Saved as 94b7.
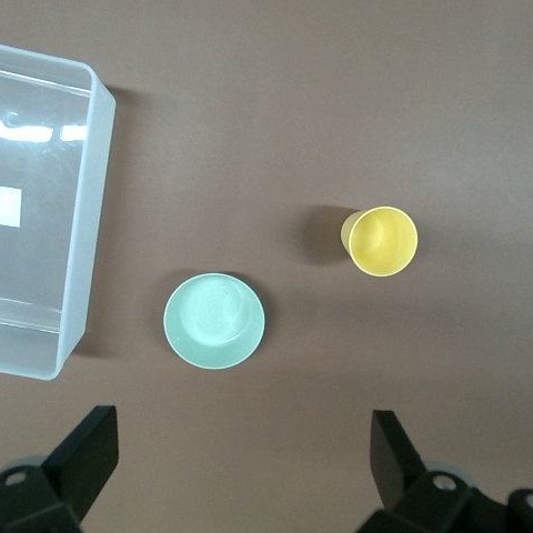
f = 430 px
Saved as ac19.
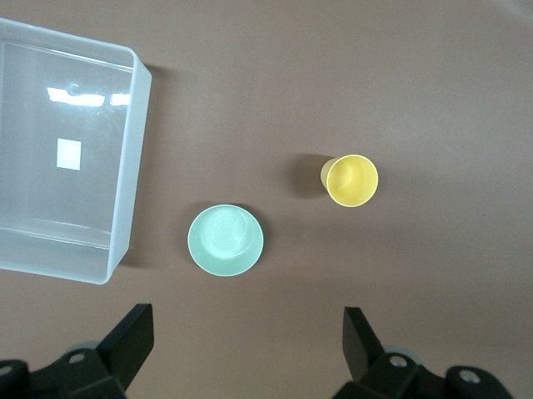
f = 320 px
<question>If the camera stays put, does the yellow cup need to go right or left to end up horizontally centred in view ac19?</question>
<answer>Left.</answer>
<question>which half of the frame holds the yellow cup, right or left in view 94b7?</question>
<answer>Right.</answer>
